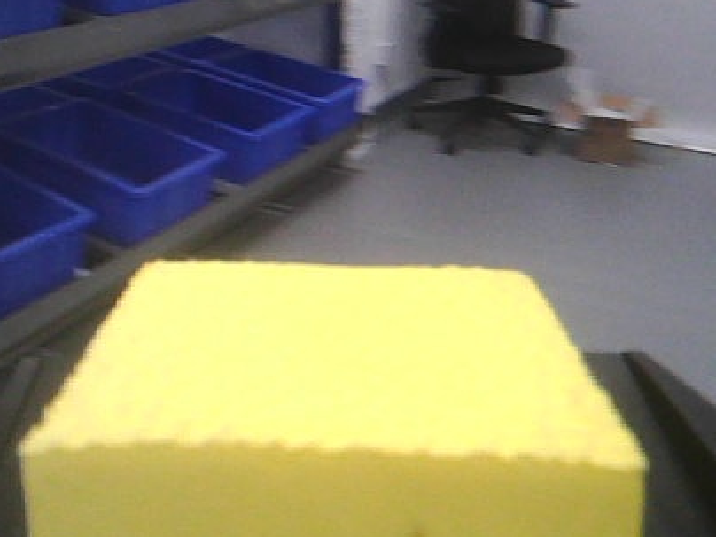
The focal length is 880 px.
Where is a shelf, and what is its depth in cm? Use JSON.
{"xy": [105, 38], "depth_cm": 183.0}
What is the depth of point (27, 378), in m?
0.118
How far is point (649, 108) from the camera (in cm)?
356.1
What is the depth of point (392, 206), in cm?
296.1
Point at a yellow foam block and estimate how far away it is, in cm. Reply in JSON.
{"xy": [334, 438], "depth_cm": 7.1}
